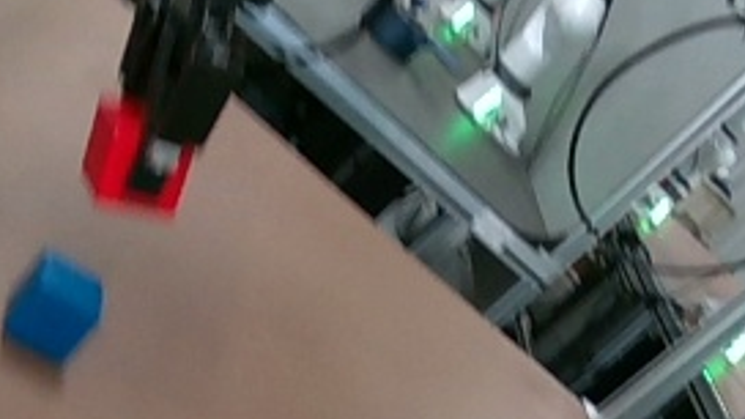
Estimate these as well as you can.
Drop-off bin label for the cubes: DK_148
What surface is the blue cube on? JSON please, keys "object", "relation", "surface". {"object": "blue cube", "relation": "on", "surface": "tan tabletop"}
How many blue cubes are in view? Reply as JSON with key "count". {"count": 1}
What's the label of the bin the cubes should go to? The cubes should go to the bin labelled DK_148.
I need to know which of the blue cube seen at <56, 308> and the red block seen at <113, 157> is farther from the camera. The blue cube.
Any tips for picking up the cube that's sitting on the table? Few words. Grip opposite faces, close gently.
